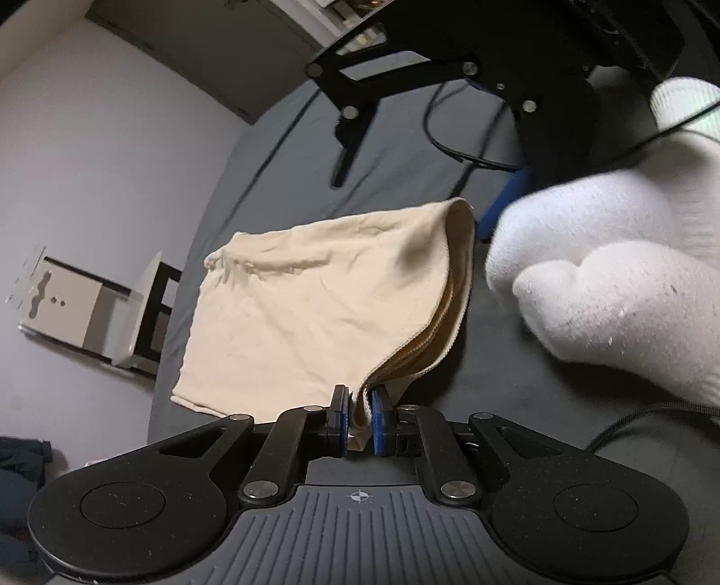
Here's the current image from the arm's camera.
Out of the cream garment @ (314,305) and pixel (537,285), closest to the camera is pixel (537,285).
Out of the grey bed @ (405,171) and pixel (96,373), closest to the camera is the grey bed @ (405,171).
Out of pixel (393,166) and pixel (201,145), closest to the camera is pixel (393,166).
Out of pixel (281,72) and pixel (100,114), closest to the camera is pixel (100,114).
